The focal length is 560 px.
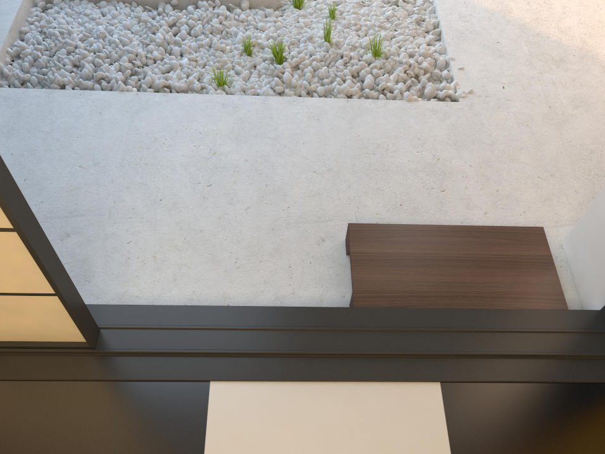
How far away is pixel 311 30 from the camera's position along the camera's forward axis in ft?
9.42

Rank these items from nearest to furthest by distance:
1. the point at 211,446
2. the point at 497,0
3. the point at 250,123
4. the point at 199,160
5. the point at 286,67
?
the point at 211,446, the point at 199,160, the point at 250,123, the point at 286,67, the point at 497,0

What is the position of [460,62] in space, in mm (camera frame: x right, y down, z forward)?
(751, -778, 2725)

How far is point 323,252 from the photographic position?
2004 millimetres

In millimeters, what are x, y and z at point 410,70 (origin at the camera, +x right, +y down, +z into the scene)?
(503, -727, 2678)

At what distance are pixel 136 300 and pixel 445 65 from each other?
1831 mm

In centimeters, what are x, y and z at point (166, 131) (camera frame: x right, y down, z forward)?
(-56, -39, 235)

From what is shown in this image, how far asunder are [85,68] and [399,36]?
1.50 metres

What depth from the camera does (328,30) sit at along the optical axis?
2.70m

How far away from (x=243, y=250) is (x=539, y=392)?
1072 mm

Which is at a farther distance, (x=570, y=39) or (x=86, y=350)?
(x=570, y=39)

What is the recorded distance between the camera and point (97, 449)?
1417 mm

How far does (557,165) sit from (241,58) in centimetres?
149

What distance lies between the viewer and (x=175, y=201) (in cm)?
212

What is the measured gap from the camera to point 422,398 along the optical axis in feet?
5.05

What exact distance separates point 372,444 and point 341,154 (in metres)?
1.23

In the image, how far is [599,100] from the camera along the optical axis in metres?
2.60

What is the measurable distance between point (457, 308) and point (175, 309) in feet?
2.91

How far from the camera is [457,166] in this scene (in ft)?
7.54

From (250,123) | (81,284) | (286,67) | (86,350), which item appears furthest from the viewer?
(286,67)

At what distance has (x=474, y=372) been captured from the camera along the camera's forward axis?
1590 millimetres

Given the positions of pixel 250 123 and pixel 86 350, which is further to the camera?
pixel 250 123

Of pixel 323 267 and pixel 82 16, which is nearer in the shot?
pixel 323 267
